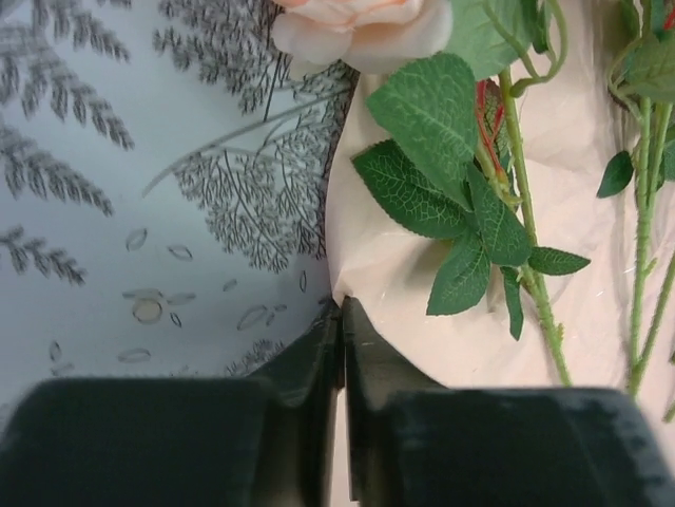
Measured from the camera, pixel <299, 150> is 13.0cm away.
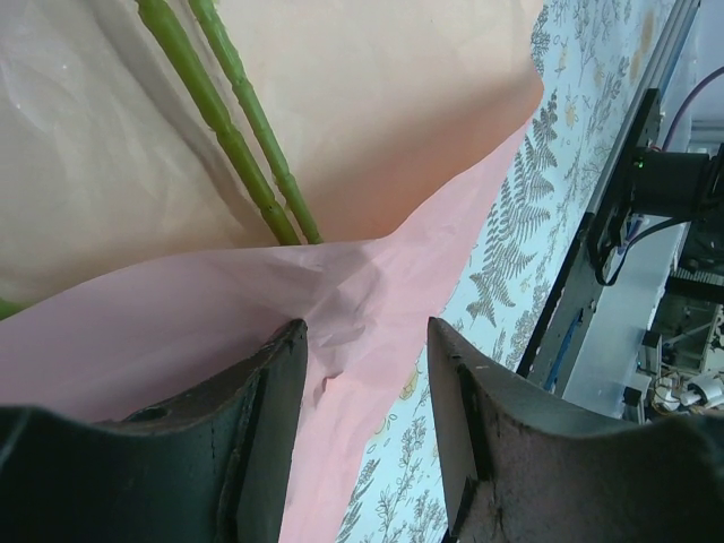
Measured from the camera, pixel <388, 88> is 16.6cm away.
